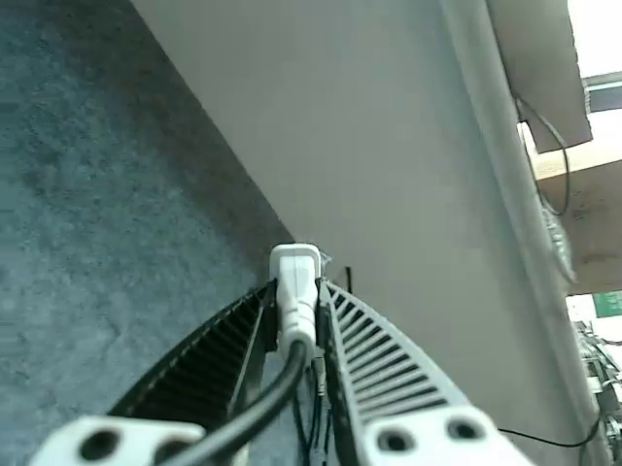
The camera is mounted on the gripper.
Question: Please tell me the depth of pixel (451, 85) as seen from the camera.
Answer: About 371 millimetres.

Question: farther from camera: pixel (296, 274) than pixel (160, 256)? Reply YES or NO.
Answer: NO.

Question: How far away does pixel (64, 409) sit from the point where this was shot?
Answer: About 240 millimetres.

